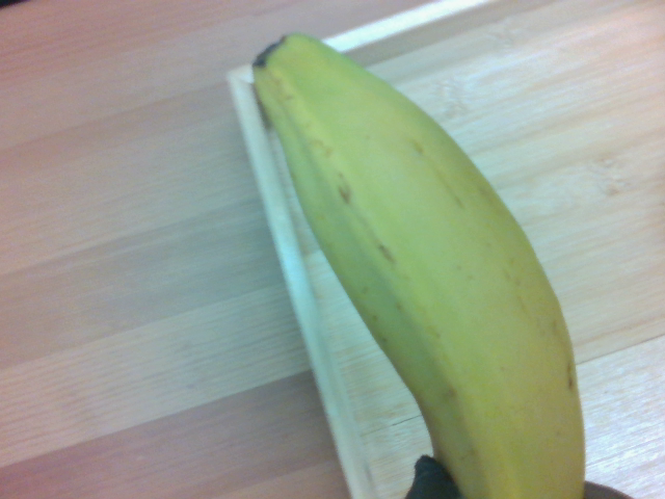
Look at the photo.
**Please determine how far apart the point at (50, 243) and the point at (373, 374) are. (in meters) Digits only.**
0.170

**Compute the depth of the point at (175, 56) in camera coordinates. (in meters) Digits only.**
0.316

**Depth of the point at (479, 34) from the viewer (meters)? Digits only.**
0.314

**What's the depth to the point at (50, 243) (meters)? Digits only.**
0.310

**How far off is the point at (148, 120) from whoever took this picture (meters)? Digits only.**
0.313

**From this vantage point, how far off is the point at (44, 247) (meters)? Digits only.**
0.309

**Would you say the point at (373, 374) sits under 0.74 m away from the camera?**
Yes.

